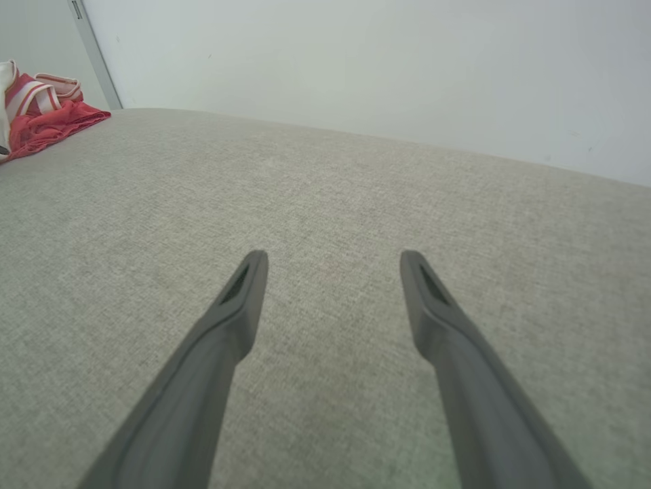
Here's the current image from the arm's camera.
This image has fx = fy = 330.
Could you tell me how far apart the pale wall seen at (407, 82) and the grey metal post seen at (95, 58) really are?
78.9 centimetres
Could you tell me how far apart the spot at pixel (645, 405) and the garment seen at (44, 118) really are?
51.7 centimetres
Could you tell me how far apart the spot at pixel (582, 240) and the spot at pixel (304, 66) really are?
47.6 centimetres
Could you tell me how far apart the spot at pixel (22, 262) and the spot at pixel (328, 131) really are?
27.1 centimetres
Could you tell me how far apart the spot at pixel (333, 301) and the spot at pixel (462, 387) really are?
7.8 centimetres
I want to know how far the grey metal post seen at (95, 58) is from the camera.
78.6 centimetres
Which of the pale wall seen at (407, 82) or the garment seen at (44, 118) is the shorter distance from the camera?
the garment
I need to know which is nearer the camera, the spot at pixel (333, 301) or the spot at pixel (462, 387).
the spot at pixel (462, 387)
